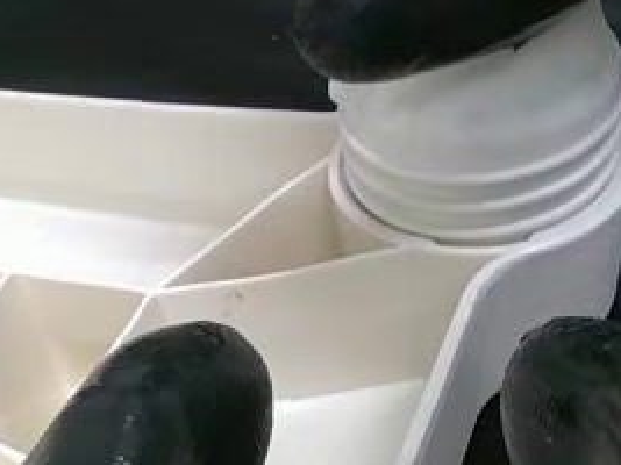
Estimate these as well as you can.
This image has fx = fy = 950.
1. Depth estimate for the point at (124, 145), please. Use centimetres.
Roughly 21.5 cm.
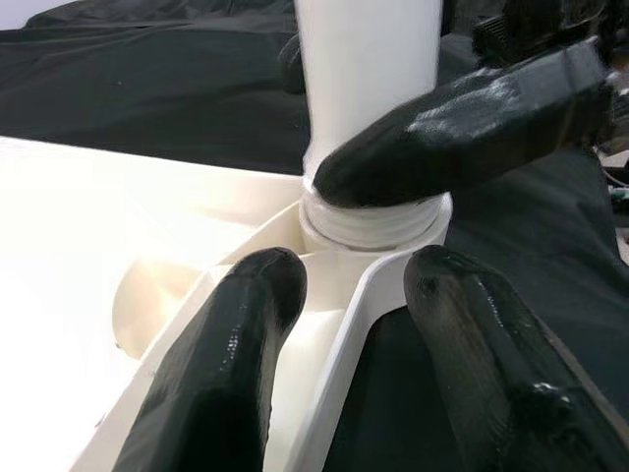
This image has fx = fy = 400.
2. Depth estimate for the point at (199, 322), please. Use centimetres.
Roughly 6.9 cm.
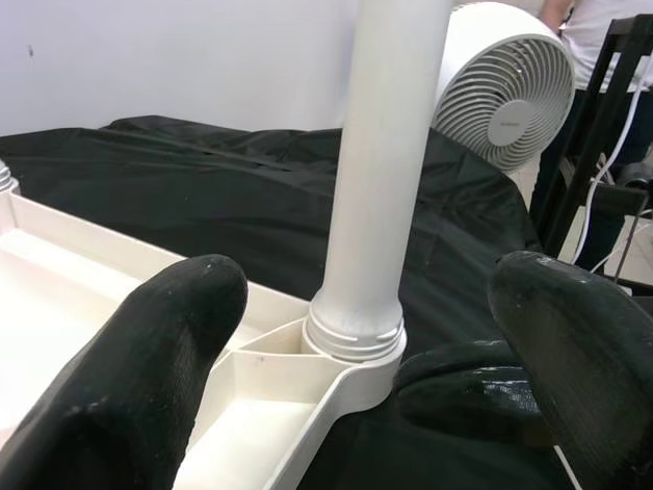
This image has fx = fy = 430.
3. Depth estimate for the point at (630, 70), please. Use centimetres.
Roughly 74.5 cm.
